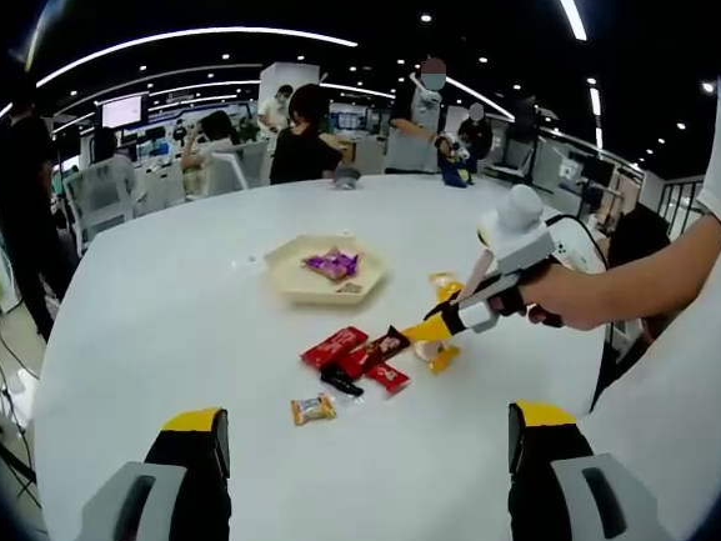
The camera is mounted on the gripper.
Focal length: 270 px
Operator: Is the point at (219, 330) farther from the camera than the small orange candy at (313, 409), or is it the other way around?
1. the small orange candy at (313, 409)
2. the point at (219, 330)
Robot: 2. the point at (219, 330)
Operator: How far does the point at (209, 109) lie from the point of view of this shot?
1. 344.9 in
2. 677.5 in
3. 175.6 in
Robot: 3. 175.6 in
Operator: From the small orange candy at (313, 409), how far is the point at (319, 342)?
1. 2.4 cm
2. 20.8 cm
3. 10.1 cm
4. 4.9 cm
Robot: 3. 10.1 cm
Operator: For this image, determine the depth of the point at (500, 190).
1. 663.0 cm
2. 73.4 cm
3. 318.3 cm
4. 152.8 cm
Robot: 4. 152.8 cm
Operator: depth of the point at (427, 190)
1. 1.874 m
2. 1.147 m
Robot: 2. 1.147 m
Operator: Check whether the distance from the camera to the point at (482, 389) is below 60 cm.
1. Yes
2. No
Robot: 1. Yes
